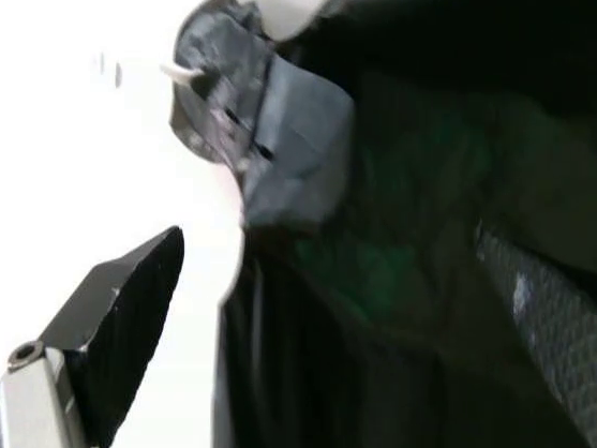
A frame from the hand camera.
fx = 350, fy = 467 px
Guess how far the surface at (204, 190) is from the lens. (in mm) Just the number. 228
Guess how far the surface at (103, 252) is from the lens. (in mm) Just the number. 292
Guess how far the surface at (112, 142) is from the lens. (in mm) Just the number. 233
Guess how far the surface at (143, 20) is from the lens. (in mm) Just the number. 194
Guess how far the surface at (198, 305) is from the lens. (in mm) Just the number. 286
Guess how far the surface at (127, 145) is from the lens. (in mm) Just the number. 230
